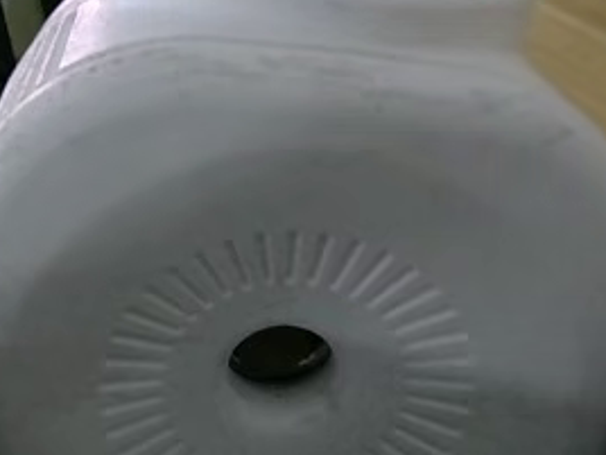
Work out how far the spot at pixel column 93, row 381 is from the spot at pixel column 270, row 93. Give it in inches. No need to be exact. 1 inch
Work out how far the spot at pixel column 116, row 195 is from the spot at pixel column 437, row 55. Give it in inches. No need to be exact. 1 inch
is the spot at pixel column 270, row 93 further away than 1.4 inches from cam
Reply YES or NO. YES
